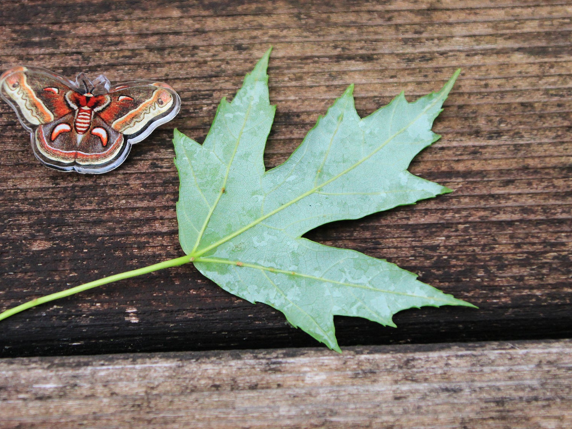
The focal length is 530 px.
How long is the moth pin @ x=85, y=116 in actual size?
Around 42 millimetres
Estimate the camera's range to the green stem @ x=47, y=299.
Around 126 millimetres
